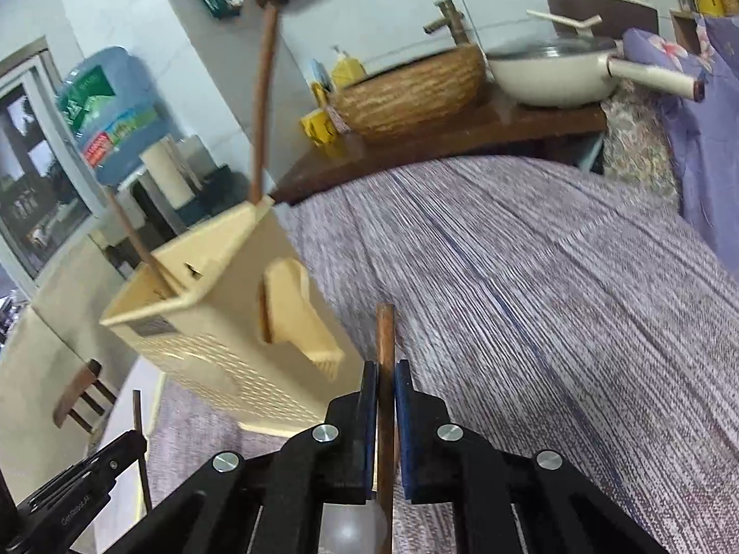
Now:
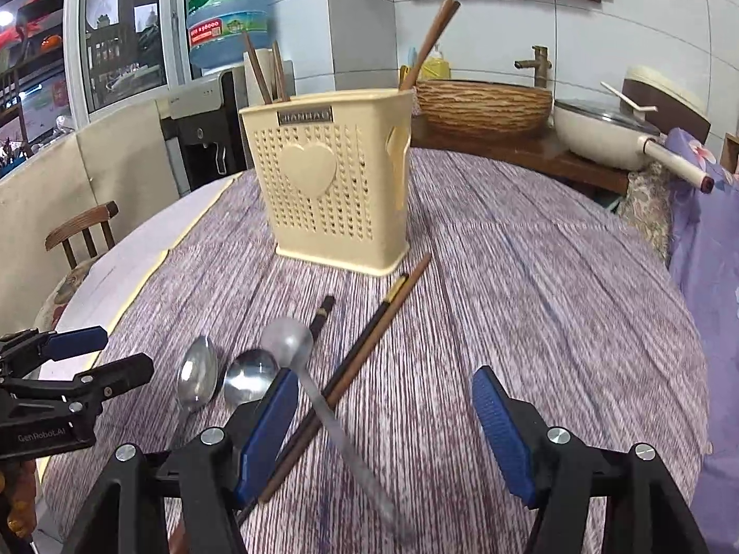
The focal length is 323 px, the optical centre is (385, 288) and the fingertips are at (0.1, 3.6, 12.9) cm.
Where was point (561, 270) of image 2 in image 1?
[585, 334]
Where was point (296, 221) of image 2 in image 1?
[236, 407]
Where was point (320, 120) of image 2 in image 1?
[167, 331]
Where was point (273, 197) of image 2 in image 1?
[200, 390]
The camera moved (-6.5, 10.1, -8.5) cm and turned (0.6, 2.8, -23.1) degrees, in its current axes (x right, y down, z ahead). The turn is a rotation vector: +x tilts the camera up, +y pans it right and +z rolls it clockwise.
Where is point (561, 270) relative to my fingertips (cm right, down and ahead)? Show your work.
In image 1: (585, 334)
Lens distortion: too large to triangulate
Estimated depth ≈ 28.0 cm
Right of the camera ≈ 17.1 cm
Down from the camera ≈ -1.8 cm
From the fingertips = (right, down, depth) - fingertips = (17.1, -1.8, 28.0) - (0.1, 3.6, 12.9) = (17.0, -5.4, 15.1) cm
Between the fingers? no
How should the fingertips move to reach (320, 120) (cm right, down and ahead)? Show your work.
In image 1: (167, 331)
Lens distortion: too large to triangulate
Estimated depth ≈ 21.1 cm
Right of the camera ≈ -4.7 cm
Down from the camera ≈ -12.4 cm
From the fingertips = (right, down, depth) - fingertips = (-4.7, -12.4, 21.1) - (0.1, 3.6, 12.9) = (-4.8, -16.0, 8.2) cm
Between the fingers? no
